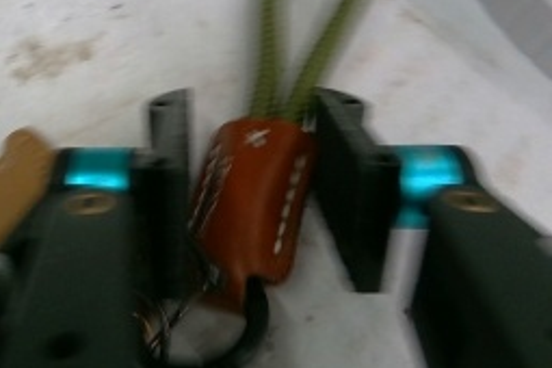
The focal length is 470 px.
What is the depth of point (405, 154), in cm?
7.7
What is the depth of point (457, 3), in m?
0.133
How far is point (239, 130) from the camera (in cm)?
9.3
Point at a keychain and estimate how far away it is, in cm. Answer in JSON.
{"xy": [254, 180], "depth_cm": 9.4}
